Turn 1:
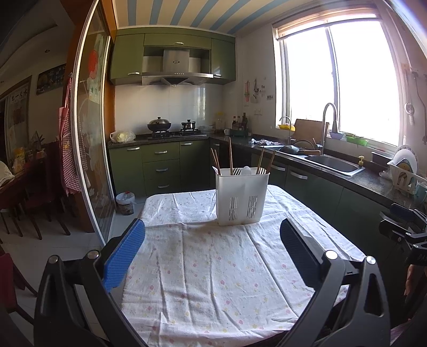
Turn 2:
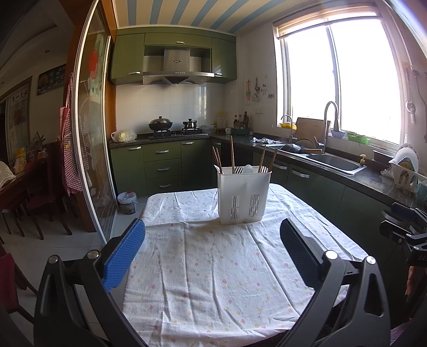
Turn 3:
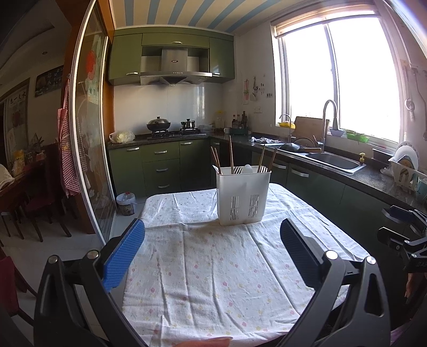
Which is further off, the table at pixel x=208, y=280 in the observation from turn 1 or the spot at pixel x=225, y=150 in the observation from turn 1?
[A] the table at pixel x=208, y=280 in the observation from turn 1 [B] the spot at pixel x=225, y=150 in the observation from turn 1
[B]

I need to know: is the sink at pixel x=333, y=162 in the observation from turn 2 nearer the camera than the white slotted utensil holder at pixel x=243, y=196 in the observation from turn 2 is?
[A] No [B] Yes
[A]

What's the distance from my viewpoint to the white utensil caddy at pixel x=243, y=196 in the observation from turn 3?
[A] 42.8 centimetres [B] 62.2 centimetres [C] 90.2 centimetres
[A]

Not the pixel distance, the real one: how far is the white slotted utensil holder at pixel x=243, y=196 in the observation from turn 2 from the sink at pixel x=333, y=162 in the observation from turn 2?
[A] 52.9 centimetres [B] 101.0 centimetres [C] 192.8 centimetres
[B]

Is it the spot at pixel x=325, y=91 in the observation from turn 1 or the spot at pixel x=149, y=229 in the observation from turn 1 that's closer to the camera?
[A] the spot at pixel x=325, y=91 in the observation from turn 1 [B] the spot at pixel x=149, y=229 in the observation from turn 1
[B]

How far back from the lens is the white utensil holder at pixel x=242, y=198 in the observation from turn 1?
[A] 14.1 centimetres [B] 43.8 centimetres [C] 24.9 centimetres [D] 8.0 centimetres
[B]

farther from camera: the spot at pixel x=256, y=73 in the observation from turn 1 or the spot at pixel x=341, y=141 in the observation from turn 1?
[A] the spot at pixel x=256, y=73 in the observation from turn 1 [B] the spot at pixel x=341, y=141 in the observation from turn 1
[A]

